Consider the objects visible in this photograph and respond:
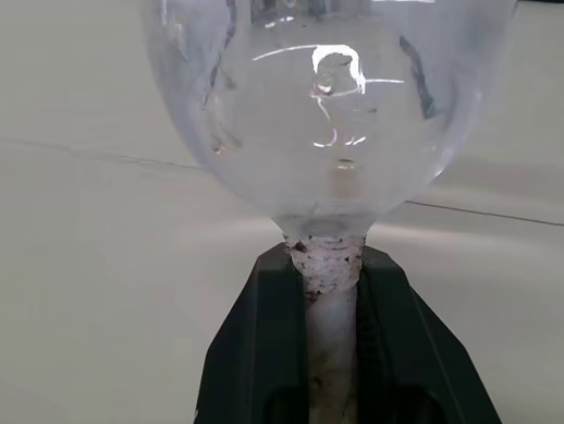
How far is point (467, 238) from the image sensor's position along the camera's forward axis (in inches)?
6.99

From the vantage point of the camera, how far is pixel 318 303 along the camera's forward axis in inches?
2.89

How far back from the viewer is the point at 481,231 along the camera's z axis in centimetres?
18.1

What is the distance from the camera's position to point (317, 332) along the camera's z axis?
0.243 feet

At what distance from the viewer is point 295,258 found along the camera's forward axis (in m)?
0.075

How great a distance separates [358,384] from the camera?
7.4 cm

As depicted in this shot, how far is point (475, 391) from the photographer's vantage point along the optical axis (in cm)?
6.1

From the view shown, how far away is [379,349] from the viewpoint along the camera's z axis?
0.064 m

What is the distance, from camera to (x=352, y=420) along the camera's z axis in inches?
2.94
